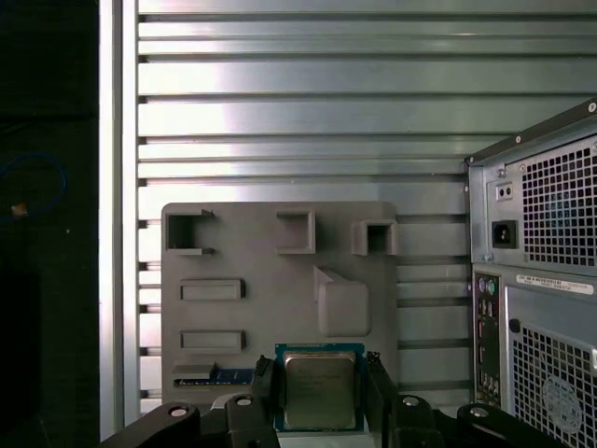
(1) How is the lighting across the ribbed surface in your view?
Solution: Uneven, with bright reflective glare
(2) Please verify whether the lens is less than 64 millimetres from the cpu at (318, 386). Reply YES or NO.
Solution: NO
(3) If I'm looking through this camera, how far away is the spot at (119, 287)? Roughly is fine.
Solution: The spot at (119, 287) sits about 351 millimetres away.
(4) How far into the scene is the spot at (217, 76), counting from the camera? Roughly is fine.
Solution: I'd estimate 354 millimetres.
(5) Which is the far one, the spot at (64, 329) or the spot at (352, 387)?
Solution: Looks like the spot at (64, 329).
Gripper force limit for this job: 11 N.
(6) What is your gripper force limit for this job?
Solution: 11 N
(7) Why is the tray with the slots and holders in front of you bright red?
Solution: The tray isn't red; it is grey.
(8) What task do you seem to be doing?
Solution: Handling a computer processor
